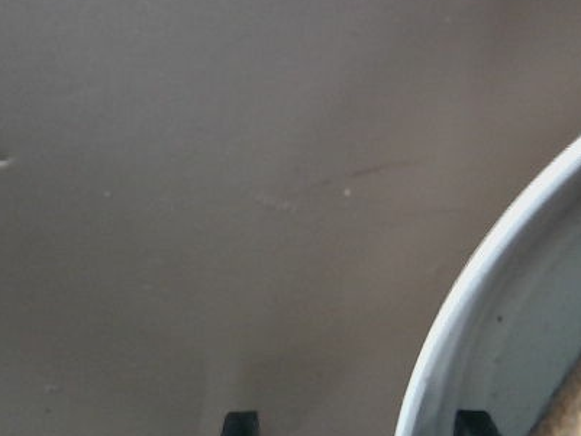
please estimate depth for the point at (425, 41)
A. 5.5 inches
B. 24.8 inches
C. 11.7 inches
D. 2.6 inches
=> A. 5.5 inches
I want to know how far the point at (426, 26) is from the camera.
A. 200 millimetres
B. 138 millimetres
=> B. 138 millimetres
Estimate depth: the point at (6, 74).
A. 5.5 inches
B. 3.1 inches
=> A. 5.5 inches
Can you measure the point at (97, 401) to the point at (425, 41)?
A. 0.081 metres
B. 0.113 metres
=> B. 0.113 metres
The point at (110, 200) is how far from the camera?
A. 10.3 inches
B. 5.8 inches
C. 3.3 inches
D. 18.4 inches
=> B. 5.8 inches
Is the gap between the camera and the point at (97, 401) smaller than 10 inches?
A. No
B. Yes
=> B. Yes
